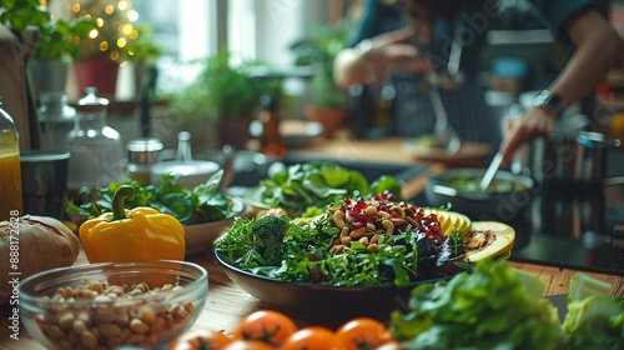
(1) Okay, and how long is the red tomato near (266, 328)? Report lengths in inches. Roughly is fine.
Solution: About 2 in.
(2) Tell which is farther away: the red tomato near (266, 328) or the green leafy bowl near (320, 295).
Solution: That would be the green leafy bowl.
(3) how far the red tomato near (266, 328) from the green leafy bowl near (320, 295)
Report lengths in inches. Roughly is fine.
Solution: My estimate is 6 in.
